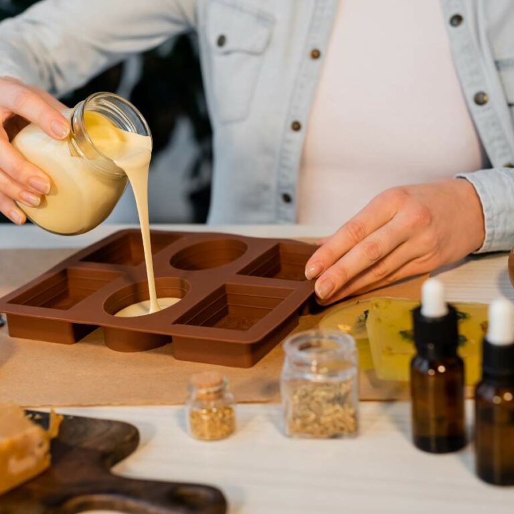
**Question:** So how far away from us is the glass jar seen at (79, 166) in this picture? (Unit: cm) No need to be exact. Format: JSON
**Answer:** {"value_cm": 96}

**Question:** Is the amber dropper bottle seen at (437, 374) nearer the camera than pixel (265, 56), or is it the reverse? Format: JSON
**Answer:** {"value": "amber dropper bottle seen at (437, 374)"}

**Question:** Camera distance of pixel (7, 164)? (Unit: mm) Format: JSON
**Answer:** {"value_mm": 985}

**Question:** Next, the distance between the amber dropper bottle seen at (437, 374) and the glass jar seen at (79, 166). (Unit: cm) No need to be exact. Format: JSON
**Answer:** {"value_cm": 33}

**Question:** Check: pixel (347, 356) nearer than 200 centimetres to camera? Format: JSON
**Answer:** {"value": true}

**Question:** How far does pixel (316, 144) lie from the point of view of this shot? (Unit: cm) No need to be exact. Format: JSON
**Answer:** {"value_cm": 127}

